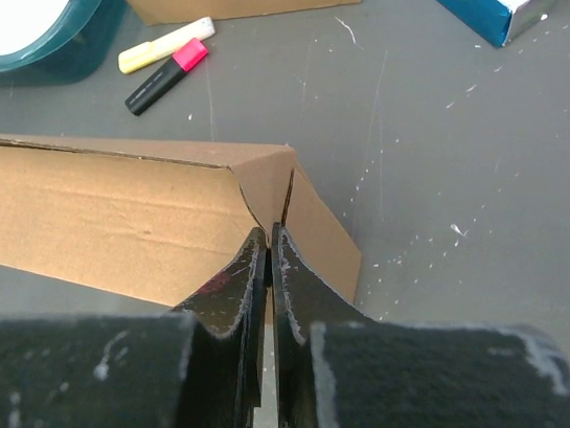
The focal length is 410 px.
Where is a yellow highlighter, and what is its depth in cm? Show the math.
Position in the image: (150, 51)
Opposite edges: (119, 65), (213, 24)
Span in the image = sqrt((213 - 119)^2 + (65 - 24)^2) = 103 px
Actual span: about 11.8 cm
Distance = focal length * actual span / span in the image = 410 * 11.8 / 103 = 47.0 cm
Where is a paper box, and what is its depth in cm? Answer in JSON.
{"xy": [138, 219], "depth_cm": 17.5}
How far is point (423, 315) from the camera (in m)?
0.292
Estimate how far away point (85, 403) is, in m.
0.029
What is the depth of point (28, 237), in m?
0.192
